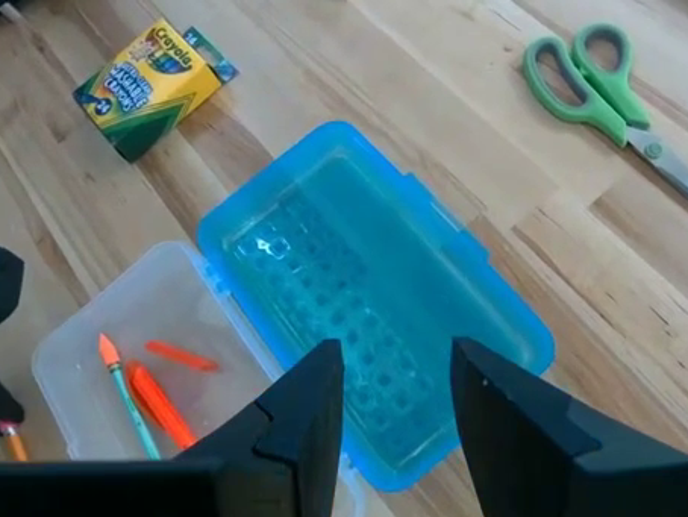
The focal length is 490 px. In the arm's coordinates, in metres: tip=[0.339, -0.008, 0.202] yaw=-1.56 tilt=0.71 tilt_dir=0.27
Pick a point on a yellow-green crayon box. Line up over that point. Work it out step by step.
Yellow-green crayon box: at (170, 68)
Going straight down, the gripper lands at: (447, 409)
Offset right in the image ≈ -0.203 m
Offset up in the image ≈ 0.260 m
Image right, in the arm's axes = (cos(yaw), sin(yaw)) = (cos(-1.56), sin(-1.56)) = (0.011, -1.000)
Image up, in the arm's axes = (-sin(yaw), cos(yaw)) = (1.000, 0.011)
Move = offset right * image right + offset up * image up = -0.203 * (0.011, -1.000) + 0.260 * (1.000, 0.011) = (0.258, 0.206) m
Target = tip + move = (0.339, -0.008) + (0.258, 0.206) = (0.597, 0.198) m
Distance to move = sqrt(0.258^2 + 0.206^2) = 0.330 m
Lined up to begin with (within 0.02 m)? 0.330 >= 0.02, so no
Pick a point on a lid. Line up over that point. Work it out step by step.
Lid: at (344, 258)
Going straight down, the gripper lands at: (447, 409)
Offset right in the image ≈ -0.066 m
Offset up in the image ≈ 0.102 m
Image right, in the arm's axes = (cos(yaw), sin(yaw)) = (cos(-1.56), sin(-1.56)) = (0.011, -1.000)
Image up, in the arm's axes = (-sin(yaw), cos(yaw)) = (1.000, 0.011)
Move = offset right * image right + offset up * image up = -0.066 * (0.011, -1.000) + 0.102 * (1.000, 0.011) = (0.101, 0.067) m
Target = tip + move = (0.339, -0.008) + (0.101, 0.067) = (0.440, 0.059) m
Distance to move = sqrt(0.101^2 + 0.067^2) = 0.121 m
Lined up to begin with (within 0.02 m)? 0.121 >= 0.02, so no
